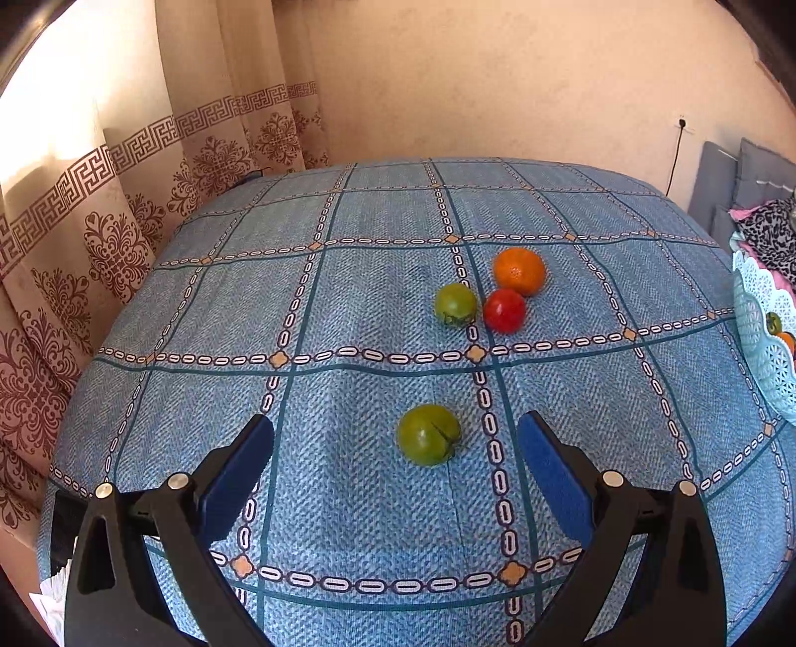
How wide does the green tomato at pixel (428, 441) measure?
1.1 inches.
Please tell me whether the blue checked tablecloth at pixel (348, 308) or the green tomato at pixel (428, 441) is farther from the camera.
The blue checked tablecloth.
